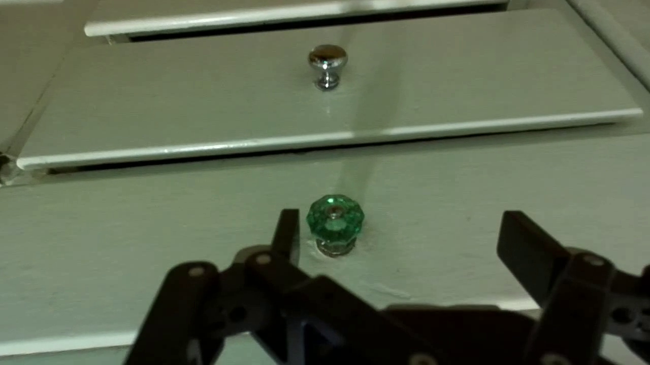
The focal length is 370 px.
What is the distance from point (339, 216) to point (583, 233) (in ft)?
0.453

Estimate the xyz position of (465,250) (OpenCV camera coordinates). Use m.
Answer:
(0.076, 0.036, 0.204)

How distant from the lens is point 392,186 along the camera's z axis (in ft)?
0.767

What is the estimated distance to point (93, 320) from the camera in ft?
0.638

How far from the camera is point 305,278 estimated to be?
99 millimetres

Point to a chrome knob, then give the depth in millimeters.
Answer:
(327, 66), 277 millimeters

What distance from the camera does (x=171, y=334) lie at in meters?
0.084

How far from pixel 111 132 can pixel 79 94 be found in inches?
2.56

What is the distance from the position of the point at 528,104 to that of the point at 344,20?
7.62 inches

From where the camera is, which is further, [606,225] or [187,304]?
[606,225]

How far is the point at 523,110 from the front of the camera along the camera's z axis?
26.5 centimetres

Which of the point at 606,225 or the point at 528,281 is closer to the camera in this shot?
the point at 528,281

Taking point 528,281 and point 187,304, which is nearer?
point 187,304

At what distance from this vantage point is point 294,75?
304 millimetres

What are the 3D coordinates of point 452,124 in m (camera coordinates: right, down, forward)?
(0.088, -0.042, 0.261)

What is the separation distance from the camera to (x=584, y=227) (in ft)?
0.688

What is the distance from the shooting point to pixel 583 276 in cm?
10.3

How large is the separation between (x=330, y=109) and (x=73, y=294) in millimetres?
197
